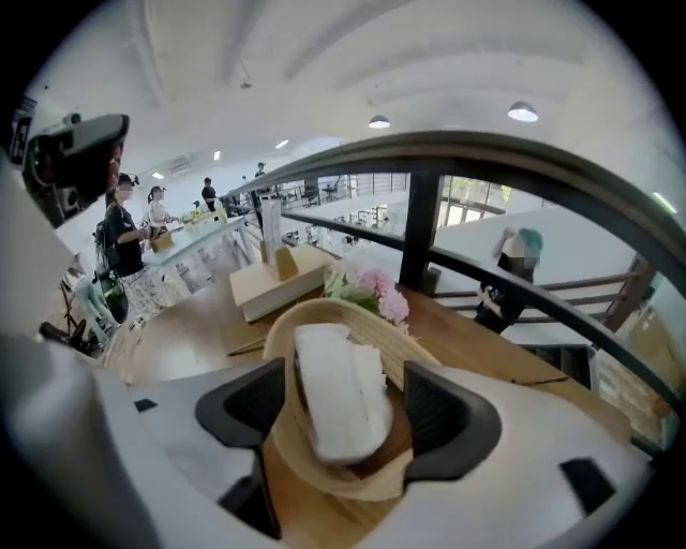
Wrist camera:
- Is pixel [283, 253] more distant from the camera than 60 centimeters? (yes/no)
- No.
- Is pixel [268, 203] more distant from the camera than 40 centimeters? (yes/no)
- No.
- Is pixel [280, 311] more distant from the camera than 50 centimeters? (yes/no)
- No.
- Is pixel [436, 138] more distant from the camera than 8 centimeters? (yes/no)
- Yes.
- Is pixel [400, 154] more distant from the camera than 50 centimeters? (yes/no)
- No.
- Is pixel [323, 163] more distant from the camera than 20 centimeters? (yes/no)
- Yes.
